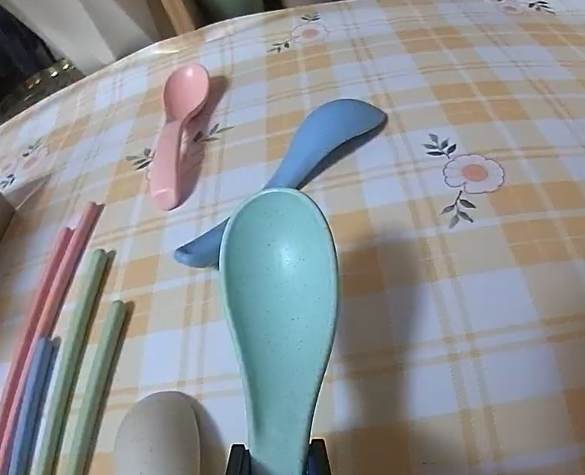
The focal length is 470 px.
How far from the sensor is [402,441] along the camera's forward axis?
14.2 centimetres

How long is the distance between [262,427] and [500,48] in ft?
1.050

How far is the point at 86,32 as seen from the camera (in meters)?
0.418

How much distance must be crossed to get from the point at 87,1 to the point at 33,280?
295 millimetres

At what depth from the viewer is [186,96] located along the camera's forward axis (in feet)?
1.081

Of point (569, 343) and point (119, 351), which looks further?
point (119, 351)

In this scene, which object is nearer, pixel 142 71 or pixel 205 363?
pixel 205 363

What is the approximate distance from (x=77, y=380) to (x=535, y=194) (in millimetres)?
230

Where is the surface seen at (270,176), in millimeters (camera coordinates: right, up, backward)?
(-12, 33, -255)

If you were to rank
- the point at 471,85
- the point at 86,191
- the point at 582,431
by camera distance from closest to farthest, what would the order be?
1. the point at 582,431
2. the point at 471,85
3. the point at 86,191

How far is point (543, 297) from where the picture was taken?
0.166 m

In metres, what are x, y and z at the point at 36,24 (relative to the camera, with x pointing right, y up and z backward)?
(-0.255, 0.238, -0.408)

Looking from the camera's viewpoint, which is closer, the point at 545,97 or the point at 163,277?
the point at 163,277

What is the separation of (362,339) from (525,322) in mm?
63

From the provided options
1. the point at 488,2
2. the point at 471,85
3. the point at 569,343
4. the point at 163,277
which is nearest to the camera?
the point at 569,343

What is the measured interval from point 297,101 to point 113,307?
17.8 cm

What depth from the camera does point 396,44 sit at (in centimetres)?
33.9

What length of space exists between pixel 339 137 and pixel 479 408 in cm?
15.3

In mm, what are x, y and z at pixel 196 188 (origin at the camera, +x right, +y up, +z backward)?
(-54, 29, -266)

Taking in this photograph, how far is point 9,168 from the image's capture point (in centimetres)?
38.3

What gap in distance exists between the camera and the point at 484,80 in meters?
0.281

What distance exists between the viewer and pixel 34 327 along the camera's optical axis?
0.749ft

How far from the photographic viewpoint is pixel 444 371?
15.6 centimetres
